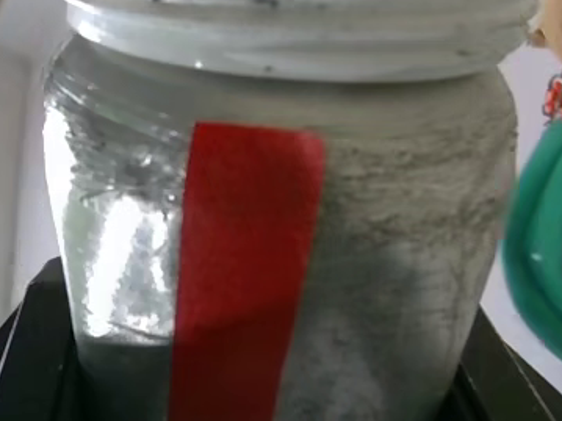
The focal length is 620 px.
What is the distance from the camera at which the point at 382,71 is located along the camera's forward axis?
57 millimetres

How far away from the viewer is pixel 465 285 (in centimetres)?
6.3

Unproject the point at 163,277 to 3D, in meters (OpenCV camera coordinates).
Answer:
(-0.011, 0.006, 0.057)

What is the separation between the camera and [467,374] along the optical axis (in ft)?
0.23

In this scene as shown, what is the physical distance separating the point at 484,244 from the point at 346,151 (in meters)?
0.02

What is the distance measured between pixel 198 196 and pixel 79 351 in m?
0.03

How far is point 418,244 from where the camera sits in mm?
59

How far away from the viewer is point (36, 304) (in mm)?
70

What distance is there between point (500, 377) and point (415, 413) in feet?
0.03

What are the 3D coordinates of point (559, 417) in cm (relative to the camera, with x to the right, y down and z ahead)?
(2.8, 2.1, 6.6)

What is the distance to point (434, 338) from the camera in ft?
0.21

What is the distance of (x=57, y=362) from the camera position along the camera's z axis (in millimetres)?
63

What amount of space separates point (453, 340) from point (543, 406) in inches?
0.47

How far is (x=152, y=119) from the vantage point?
2.18 inches

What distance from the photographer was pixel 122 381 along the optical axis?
2.43 inches

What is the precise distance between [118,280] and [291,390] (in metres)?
0.02

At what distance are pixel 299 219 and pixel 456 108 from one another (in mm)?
18

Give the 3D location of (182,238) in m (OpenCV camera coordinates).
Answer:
(-0.009, 0.003, 0.056)
